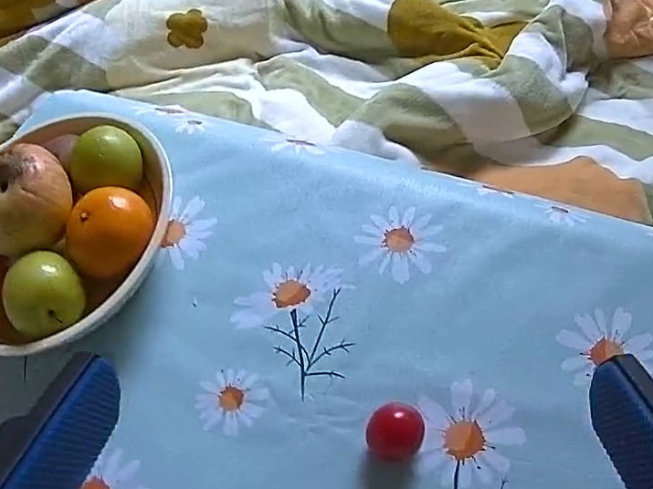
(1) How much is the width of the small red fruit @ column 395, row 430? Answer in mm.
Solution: Around 28 millimeters, I'd say.
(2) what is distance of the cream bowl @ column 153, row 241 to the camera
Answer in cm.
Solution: 31.9 centimeters or so.
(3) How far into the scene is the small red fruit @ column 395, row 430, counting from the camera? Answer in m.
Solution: 0.252 meters.
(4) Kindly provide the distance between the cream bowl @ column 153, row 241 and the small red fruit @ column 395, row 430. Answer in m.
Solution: My estimate is 0.176 meters.
